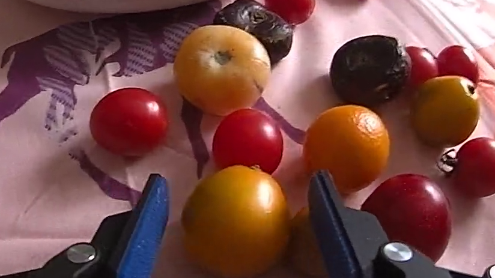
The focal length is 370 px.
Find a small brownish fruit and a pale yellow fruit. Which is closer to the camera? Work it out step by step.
Small brownish fruit: at (304, 247), depth ~ 11.8 cm
Pale yellow fruit: at (221, 70), depth ~ 15.9 cm
Comparison: 11.8 < 15.9
Closer to the camera: small brownish fruit
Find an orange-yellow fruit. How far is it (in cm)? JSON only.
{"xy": [235, 222], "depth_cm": 11.0}
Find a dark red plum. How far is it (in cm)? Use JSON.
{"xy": [406, 217], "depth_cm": 11.5}
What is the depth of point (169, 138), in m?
0.165
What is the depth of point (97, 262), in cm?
7.3
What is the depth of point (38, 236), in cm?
12.4
